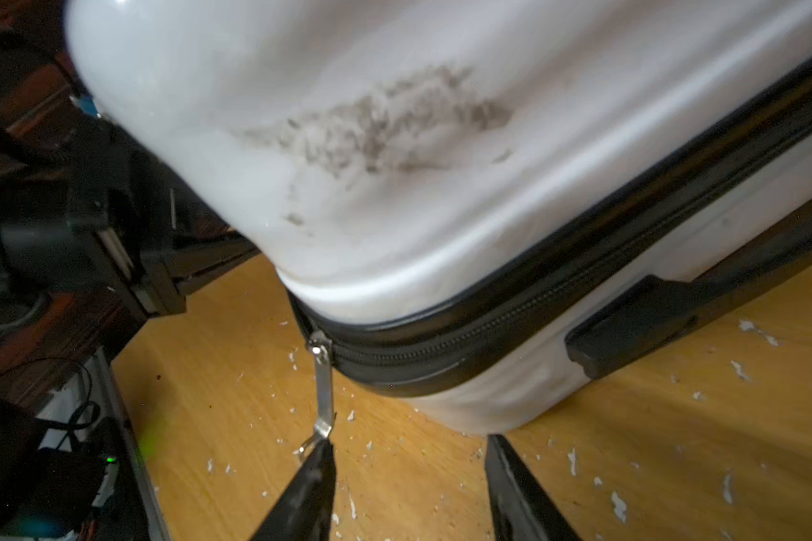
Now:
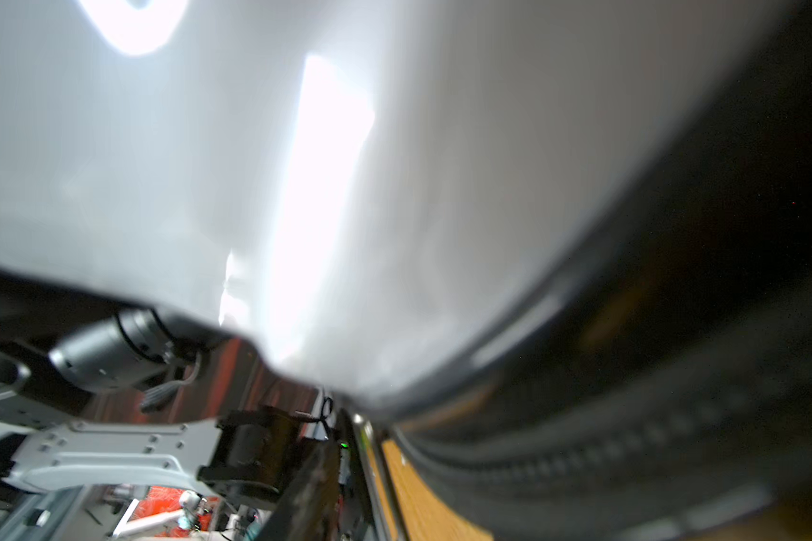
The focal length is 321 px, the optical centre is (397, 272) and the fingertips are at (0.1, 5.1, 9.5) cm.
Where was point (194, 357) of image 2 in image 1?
[33, 301]
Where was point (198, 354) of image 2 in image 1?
[39, 298]
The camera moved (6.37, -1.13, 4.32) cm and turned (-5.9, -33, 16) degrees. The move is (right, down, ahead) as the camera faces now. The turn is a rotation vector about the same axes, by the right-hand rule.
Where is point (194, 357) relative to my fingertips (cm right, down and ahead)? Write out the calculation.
Match in image 1: (33, 301)
Lens distortion: small
With the camera's turn undone = (33, 301) rotated by (5.9, 33, -16) degrees = (318, 311)
Disparity in x = 318 − 194 = 124 px
Pixels from centre = 318 − 397 = -79 px
Depth = (focal length × move right − pixels from centre × move ahead) ÷ disparity = (321 × 6.37 − (-79) × 4.32) ÷ 124 = (2044.77 − (-341.28)) ÷ 124 = 2386.05 ÷ 124 = 19.2 cm
Right of the camera ≈ -12.2 cm
Down from the camera ≈ 4.8 cm
Offset = (right, down, depth) − fingertips = (-12.2, 4.8, 19.2) − (0.1, 5.1, 9.5) = (-12.3, -0.3, 9.7) cm
Would the fingertips close on that exact spot? no
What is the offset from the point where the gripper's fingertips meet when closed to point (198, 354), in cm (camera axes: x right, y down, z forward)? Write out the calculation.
Match in image 1: (39, 298)
Lens distortion: small
With the camera's turn undone = (39, 298) rotated by (5.9, 33, -16) degrees = (320, 308)
Disparity in x = 320 − 198 = 122 px
Pixels from centre = 320 − 397 = -77 px
Depth = (focal length × move right − pixels from centre × move ahead) ÷ disparity = (321 × 6.37 − (-77) × 4.32) ÷ 122 = (2044.77 − (-332.64)) ÷ 122 = 2377.41 ÷ 122 = 19.5 cm
Right of the camera ≈ -12.2 cm
Down from the camera ≈ 4.6 cm
Offset = (right, down, depth) − fingertips = (-12.2, 4.6, 19.5) − (0.1, 5.1, 9.5) = (-12.3, -0.5, 10.0) cm
Would the fingertips close on that exact spot? no
